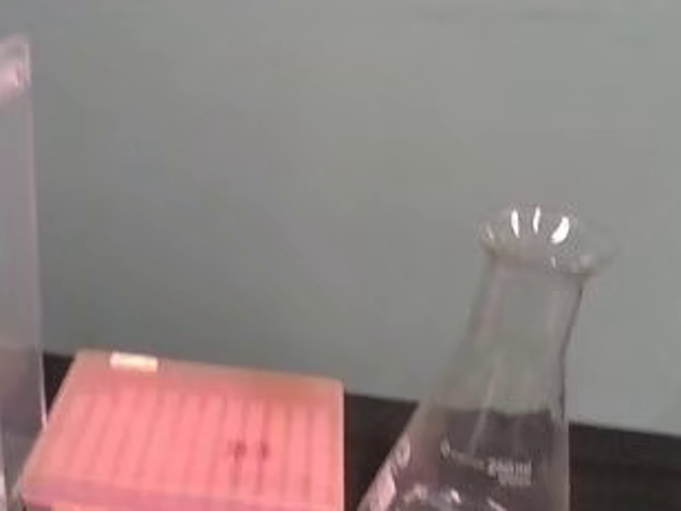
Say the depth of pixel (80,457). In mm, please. approximately 310 mm
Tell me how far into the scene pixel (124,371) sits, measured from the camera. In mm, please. approximately 360 mm
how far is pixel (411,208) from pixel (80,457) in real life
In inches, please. approximately 18 in
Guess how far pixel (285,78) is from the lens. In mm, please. approximately 678 mm
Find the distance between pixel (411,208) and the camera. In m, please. approximately 0.73 m
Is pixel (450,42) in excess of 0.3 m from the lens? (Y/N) Y
